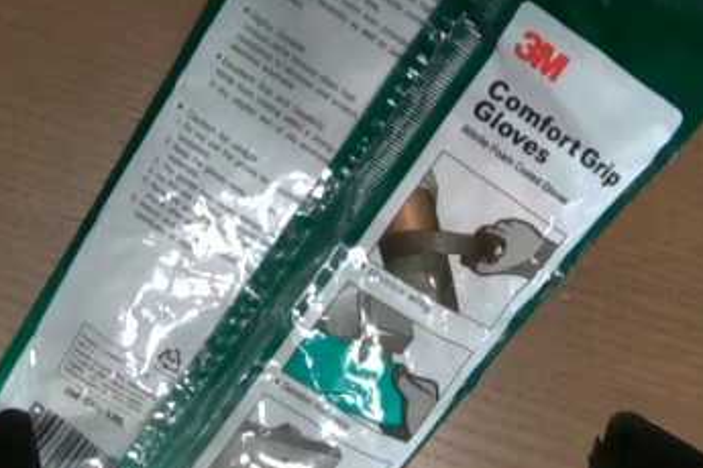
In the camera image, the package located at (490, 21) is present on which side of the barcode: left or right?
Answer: Right
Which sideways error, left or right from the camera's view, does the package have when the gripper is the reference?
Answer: Right
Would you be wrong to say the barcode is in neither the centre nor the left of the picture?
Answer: Yes
